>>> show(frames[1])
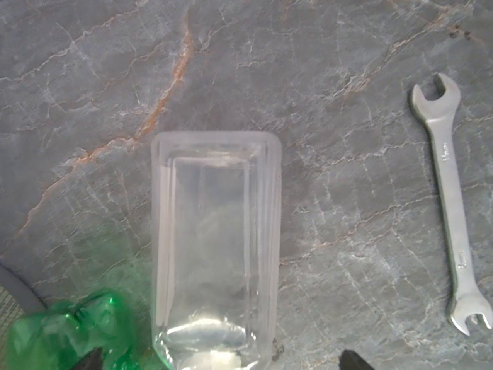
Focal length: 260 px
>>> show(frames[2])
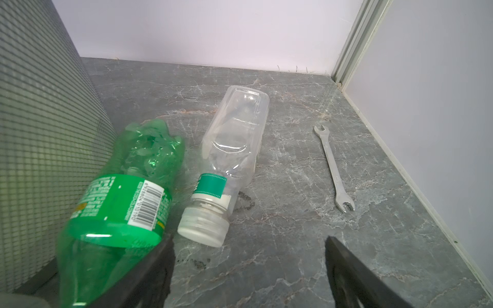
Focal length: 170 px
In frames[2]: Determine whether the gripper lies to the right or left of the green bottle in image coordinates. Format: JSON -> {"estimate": "right"}
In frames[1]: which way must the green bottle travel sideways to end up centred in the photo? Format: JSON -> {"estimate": "right"}
